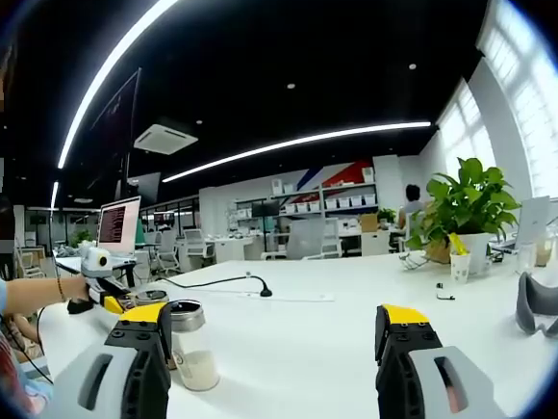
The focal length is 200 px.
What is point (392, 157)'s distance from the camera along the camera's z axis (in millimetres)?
4641

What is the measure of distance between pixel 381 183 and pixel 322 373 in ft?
17.103

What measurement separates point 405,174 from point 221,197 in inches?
200.41

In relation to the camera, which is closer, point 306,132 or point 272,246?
point 306,132

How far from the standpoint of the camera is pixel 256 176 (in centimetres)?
579.0

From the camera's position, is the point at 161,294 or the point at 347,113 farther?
the point at 347,113

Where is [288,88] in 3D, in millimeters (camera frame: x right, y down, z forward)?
(122, -1545, 2260)

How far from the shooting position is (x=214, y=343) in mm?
301

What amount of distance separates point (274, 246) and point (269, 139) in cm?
257.2

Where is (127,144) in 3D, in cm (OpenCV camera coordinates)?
(-51.0, -22.4, 52.2)

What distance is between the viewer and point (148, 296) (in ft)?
0.753

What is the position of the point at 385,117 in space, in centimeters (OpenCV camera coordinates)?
(195.8, -171.5, 310.4)

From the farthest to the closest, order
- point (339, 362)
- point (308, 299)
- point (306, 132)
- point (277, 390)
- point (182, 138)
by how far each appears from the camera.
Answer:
point (306, 132) → point (182, 138) → point (308, 299) → point (339, 362) → point (277, 390)

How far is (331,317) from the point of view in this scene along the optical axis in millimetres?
387

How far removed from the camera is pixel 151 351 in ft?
0.187

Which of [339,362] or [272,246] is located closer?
[339,362]

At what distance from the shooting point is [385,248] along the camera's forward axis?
2501mm

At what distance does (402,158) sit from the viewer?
14.917 feet

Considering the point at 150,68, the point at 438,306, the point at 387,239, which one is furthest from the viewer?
the point at 387,239

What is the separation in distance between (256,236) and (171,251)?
1.910 m

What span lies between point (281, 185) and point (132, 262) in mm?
5059

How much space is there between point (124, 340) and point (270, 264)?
1.082m

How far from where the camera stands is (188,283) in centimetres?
73.7
